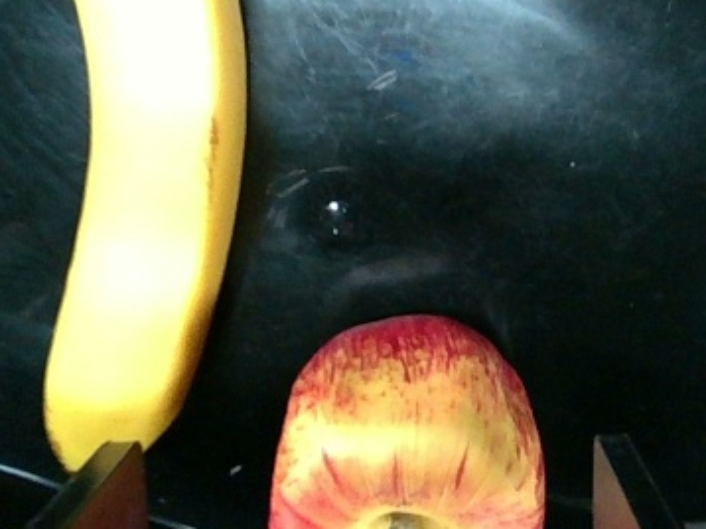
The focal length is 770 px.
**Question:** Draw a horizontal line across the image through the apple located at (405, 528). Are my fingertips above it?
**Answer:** yes

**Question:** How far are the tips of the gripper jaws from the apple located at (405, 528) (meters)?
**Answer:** 0.017 meters

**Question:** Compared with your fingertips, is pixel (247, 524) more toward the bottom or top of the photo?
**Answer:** bottom

